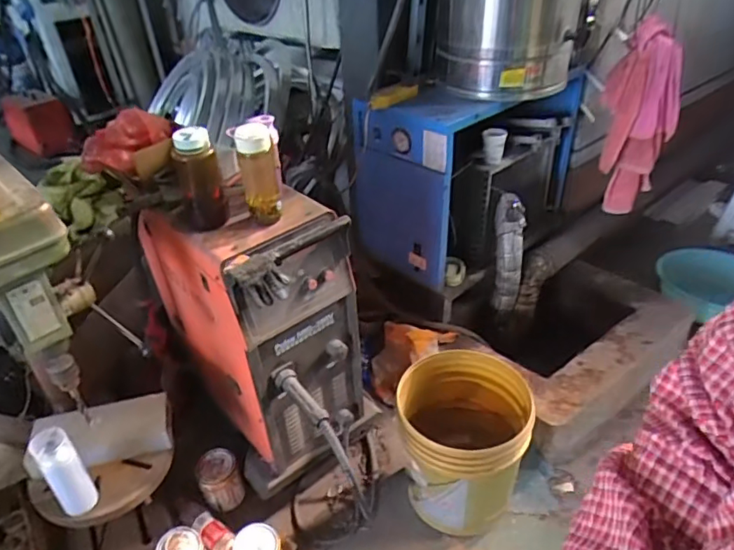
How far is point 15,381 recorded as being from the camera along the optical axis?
1383 mm

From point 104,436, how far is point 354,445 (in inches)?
26.53

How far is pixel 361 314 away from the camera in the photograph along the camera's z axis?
5.860 ft

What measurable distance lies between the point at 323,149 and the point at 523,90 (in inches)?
27.86

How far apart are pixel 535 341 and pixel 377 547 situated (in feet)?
3.02

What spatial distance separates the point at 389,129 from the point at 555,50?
1.617 feet

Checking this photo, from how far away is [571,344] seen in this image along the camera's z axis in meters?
1.90

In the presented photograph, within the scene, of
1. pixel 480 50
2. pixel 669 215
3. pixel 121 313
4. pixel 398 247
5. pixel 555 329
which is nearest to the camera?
pixel 121 313

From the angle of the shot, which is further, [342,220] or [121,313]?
[121,313]

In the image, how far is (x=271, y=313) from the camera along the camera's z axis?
3.516 ft

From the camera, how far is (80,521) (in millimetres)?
1014

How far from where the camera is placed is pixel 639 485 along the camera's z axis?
0.33 metres

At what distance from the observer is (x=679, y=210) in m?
2.48

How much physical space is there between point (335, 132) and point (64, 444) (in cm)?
135.0

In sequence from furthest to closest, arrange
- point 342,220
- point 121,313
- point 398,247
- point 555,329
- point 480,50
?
point 555,329 → point 398,247 → point 480,50 → point 121,313 → point 342,220

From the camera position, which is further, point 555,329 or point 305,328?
point 555,329

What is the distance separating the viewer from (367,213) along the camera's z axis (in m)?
1.71

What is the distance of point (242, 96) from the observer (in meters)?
1.83

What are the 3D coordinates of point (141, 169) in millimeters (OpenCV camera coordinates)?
(-500, -233, 1162)

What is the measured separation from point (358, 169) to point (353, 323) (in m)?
0.60

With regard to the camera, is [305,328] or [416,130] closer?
[305,328]

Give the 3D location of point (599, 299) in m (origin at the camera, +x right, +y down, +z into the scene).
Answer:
(0.767, 0.080, 1.845)

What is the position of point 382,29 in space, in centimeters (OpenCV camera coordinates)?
(4.3, -70.7, 155.5)
